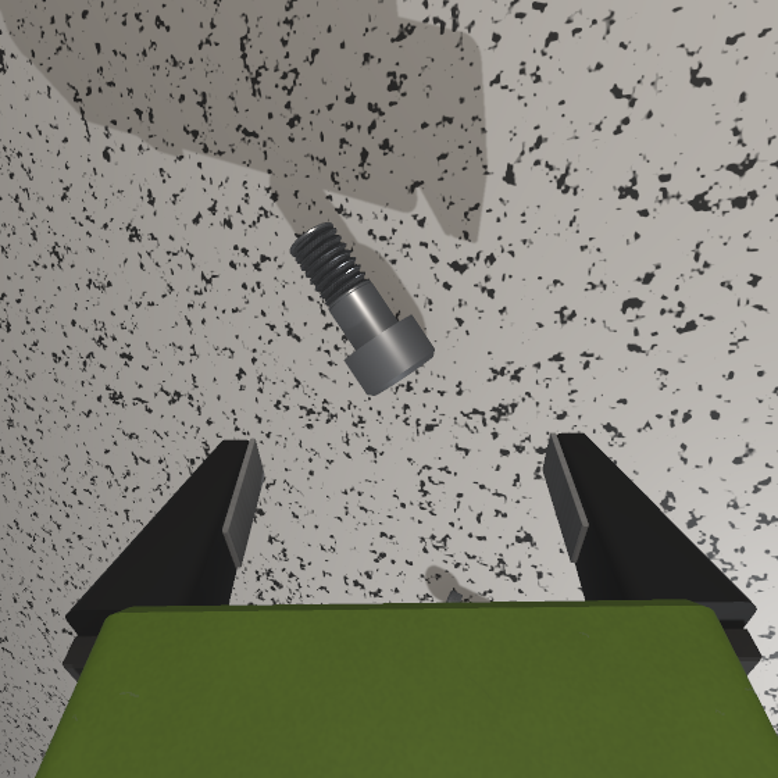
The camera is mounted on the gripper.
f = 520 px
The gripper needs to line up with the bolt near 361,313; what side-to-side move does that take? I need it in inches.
0.5 in left

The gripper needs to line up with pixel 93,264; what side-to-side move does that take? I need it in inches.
5.8 in left

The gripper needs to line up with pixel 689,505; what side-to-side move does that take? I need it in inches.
4.2 in right

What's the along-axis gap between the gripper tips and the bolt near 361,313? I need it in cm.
approximately 6.4 cm

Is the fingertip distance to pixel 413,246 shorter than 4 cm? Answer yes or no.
no

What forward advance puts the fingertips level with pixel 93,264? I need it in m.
approximately 0.137 m

